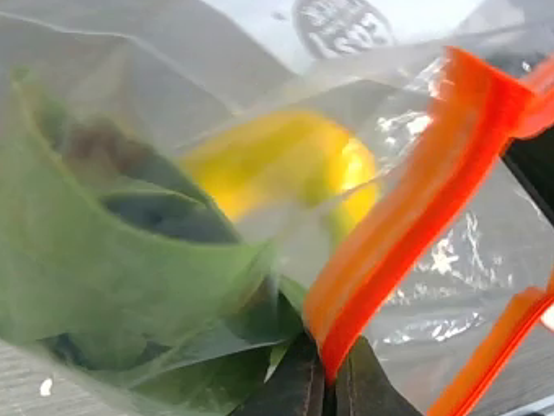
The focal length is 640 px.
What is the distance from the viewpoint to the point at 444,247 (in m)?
0.504

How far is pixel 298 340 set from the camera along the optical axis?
0.133 meters

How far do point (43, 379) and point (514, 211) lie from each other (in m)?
0.401

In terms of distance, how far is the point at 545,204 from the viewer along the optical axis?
216 mm

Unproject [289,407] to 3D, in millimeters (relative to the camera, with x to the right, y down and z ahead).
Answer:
(2, 30, 94)

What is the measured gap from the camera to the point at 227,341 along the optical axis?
0.457 ft

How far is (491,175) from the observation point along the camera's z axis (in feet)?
1.750

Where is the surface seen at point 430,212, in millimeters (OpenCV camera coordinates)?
(27, 1, 110)

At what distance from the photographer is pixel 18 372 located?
0.344 meters

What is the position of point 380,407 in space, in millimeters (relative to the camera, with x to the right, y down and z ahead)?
(16, 30, 93)

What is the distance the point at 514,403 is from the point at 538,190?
1.395 ft

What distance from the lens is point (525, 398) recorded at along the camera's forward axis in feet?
1.907

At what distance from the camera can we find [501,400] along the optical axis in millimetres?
562

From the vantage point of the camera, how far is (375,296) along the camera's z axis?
112mm
